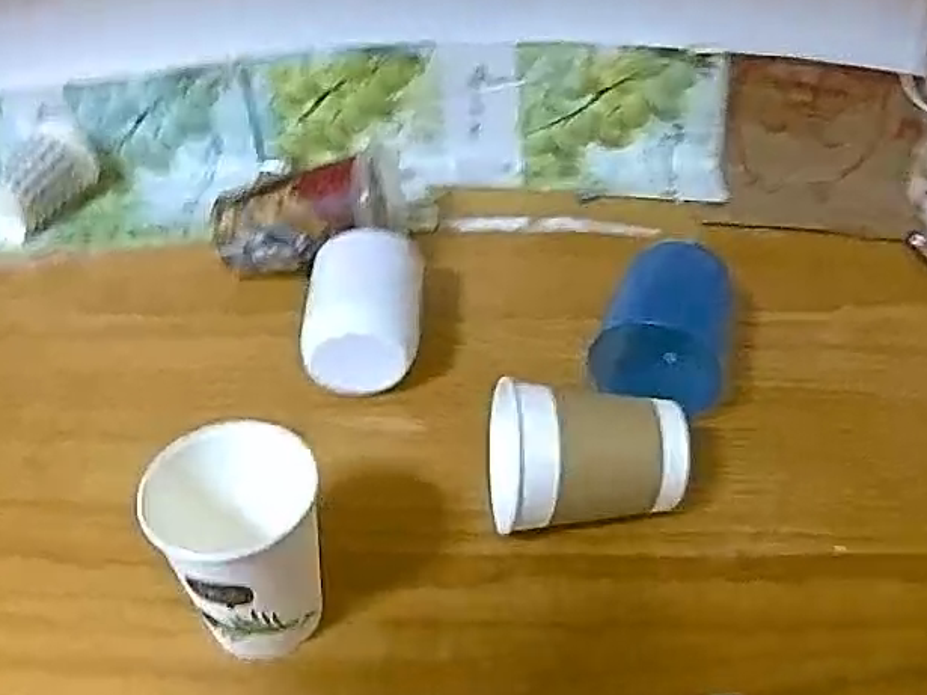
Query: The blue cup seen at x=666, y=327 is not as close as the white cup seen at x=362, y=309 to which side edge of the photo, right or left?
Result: Left
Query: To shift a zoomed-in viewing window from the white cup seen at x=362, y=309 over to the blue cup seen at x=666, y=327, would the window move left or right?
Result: Right
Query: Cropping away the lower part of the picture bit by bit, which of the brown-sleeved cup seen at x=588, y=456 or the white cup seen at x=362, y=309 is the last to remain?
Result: The white cup
